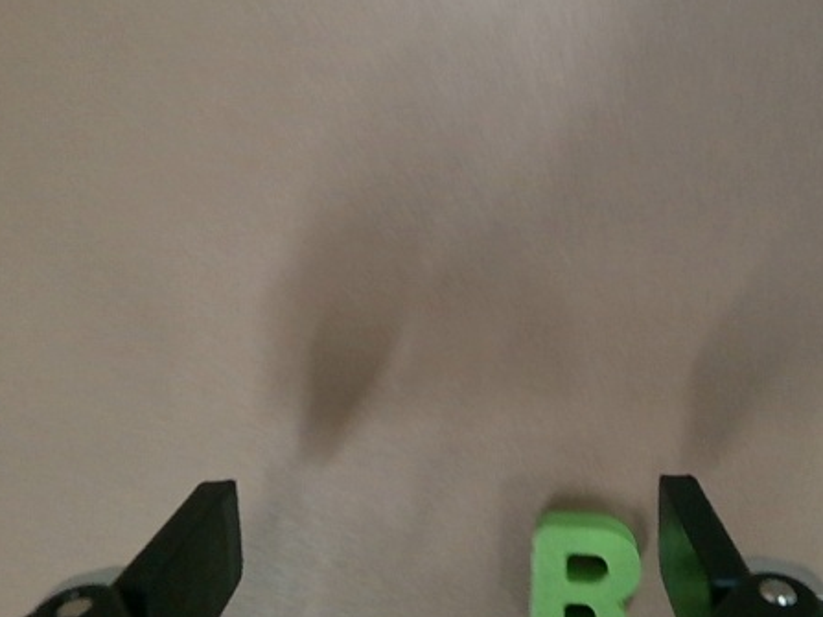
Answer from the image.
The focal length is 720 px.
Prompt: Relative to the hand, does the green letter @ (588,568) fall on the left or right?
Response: Going by the photo, right.

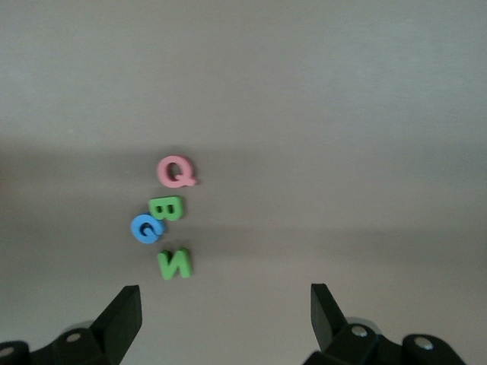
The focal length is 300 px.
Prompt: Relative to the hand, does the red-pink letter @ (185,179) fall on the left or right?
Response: Going by the photo, left.

